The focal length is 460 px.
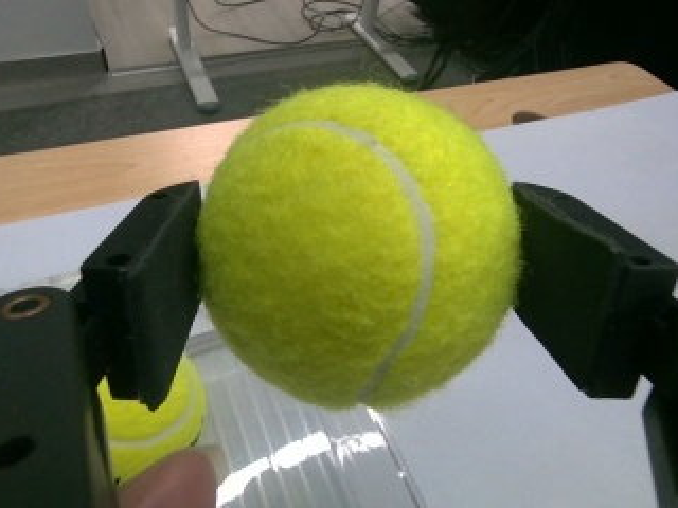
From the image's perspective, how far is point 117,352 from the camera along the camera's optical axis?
0.079 metres

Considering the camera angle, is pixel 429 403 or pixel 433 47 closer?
pixel 429 403

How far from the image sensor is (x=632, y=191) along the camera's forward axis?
412 millimetres

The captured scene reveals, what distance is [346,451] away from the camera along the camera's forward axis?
0.230 metres

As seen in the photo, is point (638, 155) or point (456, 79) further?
point (456, 79)

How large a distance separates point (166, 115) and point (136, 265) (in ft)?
5.148

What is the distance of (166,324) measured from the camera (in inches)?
3.37

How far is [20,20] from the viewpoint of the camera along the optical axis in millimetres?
1398

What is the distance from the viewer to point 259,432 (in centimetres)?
22.9

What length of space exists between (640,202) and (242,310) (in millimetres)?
423

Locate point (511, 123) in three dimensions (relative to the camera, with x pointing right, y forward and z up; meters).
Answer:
(0.185, 0.498, 0.140)

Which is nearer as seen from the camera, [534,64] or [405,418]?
[405,418]

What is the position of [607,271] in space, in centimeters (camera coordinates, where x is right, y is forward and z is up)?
(4.6, 8.0, -0.3)

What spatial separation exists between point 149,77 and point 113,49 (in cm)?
22.7

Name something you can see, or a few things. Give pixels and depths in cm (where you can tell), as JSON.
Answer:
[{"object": "yellow tennis ball", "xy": [357, 242], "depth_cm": 8.0}, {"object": "clear plastic tray", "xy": [320, 458]}]

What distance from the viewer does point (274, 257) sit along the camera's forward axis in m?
0.085

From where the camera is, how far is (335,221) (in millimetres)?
81

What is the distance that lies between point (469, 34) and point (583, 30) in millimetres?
528
